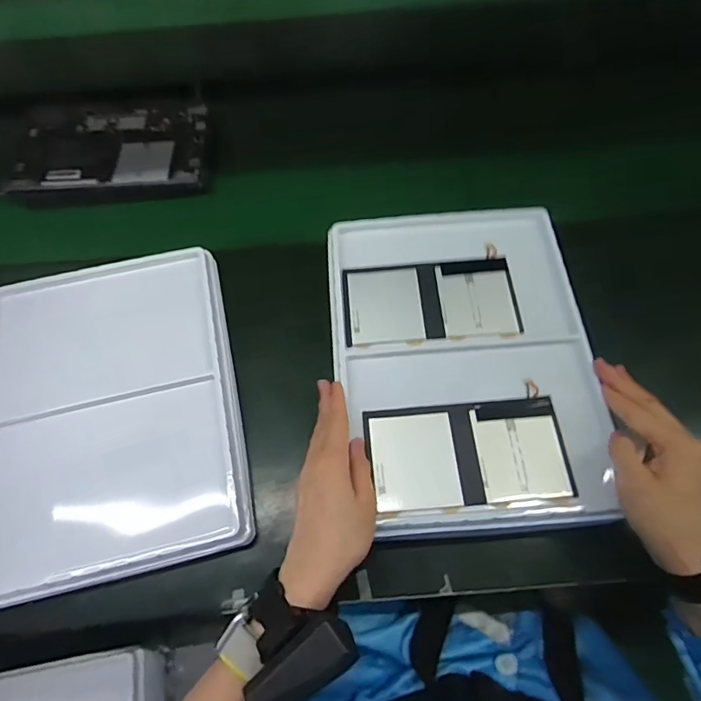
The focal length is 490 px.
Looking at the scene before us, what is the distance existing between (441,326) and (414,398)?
3.10 inches

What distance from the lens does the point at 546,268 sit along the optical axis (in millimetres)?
497

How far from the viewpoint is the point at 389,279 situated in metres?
0.51

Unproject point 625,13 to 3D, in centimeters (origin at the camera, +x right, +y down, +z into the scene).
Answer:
(46.6, -57.2, 82.4)

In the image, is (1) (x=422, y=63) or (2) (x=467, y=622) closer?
(2) (x=467, y=622)

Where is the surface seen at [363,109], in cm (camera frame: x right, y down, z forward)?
(2.5, -44.1, 88.8)

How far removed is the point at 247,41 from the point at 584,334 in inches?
33.16

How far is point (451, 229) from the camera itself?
0.54 metres

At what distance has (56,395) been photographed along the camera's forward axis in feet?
1.65

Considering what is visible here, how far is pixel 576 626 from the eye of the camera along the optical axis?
0.52m

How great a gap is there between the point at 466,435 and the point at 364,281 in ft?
0.61

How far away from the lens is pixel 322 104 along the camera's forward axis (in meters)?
0.93

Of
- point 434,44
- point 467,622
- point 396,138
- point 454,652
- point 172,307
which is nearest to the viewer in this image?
point 454,652

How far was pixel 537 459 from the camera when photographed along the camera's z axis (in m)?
0.42

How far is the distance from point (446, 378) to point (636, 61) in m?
0.71

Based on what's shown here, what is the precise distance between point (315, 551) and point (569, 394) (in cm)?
26.7

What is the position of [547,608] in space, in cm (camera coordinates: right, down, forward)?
(20.7, 27.2, 51.2)

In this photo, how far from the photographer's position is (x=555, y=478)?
416mm

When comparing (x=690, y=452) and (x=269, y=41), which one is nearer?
(x=690, y=452)

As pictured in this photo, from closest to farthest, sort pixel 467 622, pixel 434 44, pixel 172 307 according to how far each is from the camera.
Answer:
pixel 467 622, pixel 172 307, pixel 434 44

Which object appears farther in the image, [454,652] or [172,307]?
[172,307]

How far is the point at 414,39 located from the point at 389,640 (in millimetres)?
838

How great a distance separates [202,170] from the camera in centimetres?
62.2
